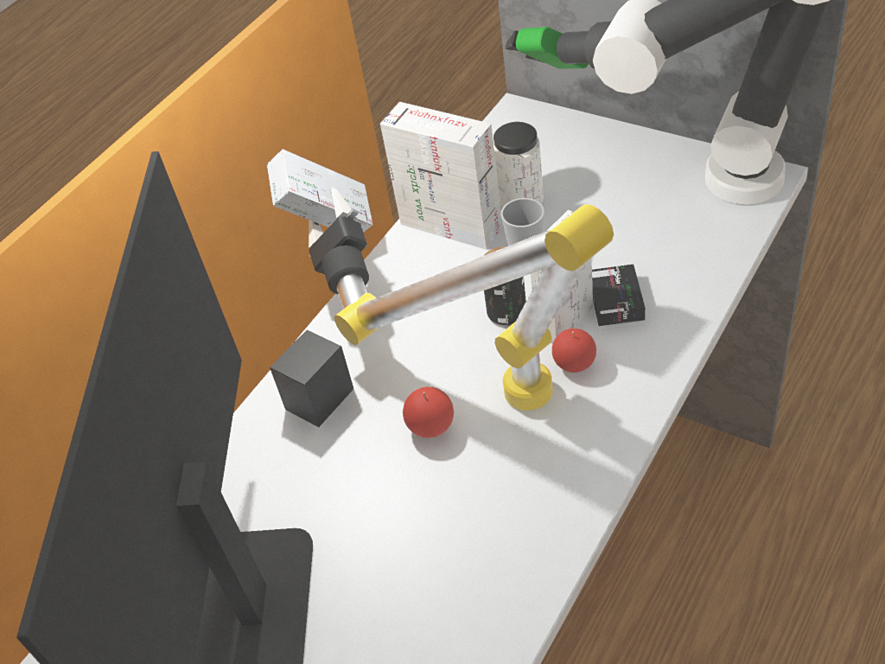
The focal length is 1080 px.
* **the spot at pixel (525, 370) depth value (m):** 1.48
* **range the box seen at (617, 295) to the jar seen at (518, 162) (m):** 0.27
* **estimated depth of the spot at pixel (226, 611) (m):** 1.36
* **the spot at pixel (544, 169) range from camera (m):** 1.87
* **the spot at pixel (238, 424) depth (from camera) (m):** 1.57
